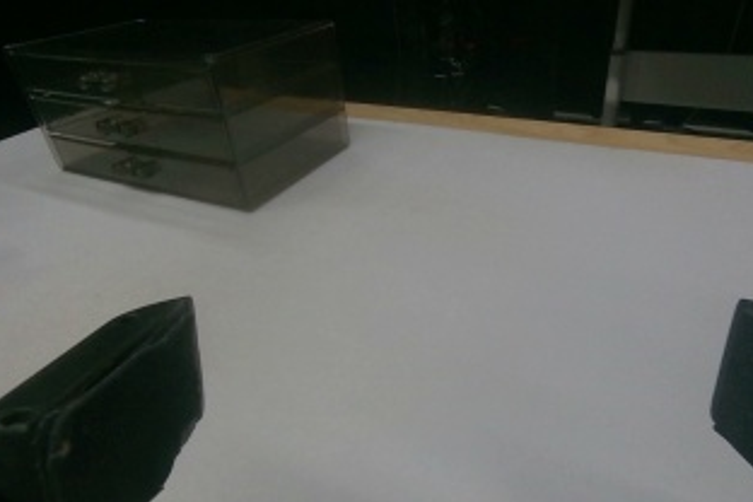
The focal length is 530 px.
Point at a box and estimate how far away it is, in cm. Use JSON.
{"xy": [187, 107], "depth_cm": 34.5}
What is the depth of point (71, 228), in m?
0.383
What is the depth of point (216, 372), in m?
0.249
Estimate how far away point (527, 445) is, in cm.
20.2
